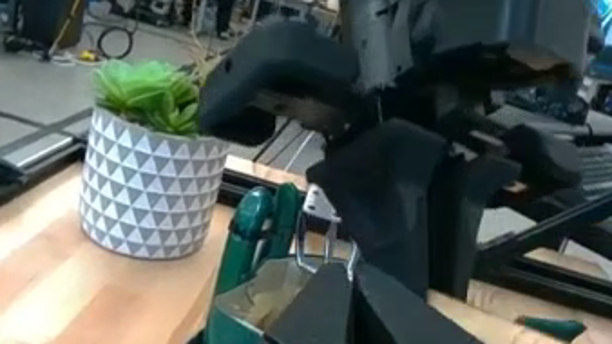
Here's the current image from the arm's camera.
How far would I have to move to get from the surface at 554,31 to the surface at 542,107 in a straight line? (in centimeters) Just the number.
96.6
How far back is the surface at 76,116 relative to the surface at 538,265, as seen by the camera? (in centimeters) Just the number.
251.3
So how far away from us is the surface at 38,180 in this picture? (in centimeters) Just the number.
61.6
Distance of the surface at 395,145 from camera < 50 cm?
Yes
Let me know the depth of the surface at 542,107. (in centimeters) Just the number.
111.3
Depth of the surface at 361,218 from the viewer? (in centimeters) Just the number.
24.9
What is the depth value of the surface at 554,31? (in centimeters) Just the number.
21.7
